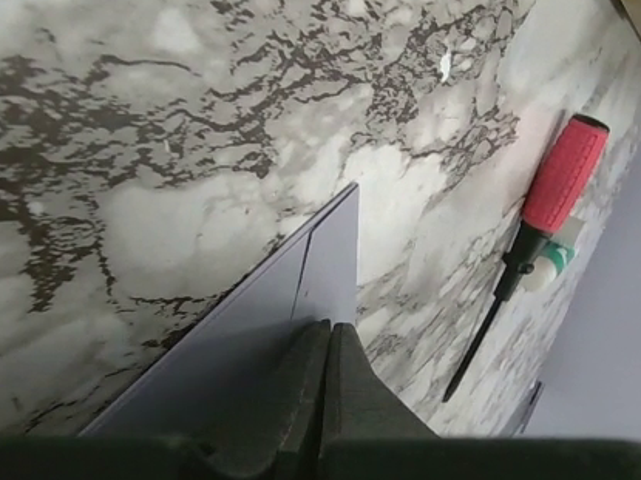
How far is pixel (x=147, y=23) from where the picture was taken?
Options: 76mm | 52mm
76mm
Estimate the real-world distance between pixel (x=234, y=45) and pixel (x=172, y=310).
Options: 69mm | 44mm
44mm
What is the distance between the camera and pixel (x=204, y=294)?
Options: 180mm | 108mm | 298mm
108mm
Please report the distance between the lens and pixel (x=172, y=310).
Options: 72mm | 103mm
103mm
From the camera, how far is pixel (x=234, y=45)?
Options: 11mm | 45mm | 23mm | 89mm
89mm
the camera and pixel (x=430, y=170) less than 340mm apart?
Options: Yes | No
Yes
